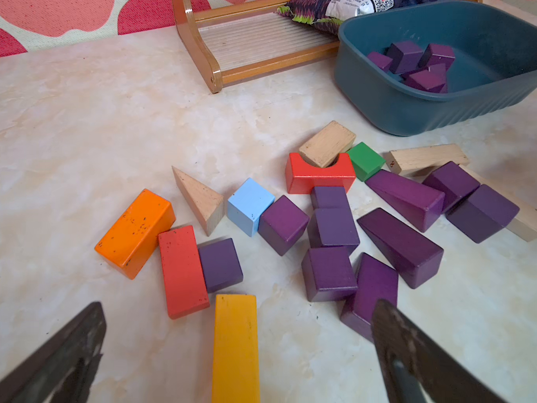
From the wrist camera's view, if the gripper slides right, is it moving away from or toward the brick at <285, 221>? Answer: toward
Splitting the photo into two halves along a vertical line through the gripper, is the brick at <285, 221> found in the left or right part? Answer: right
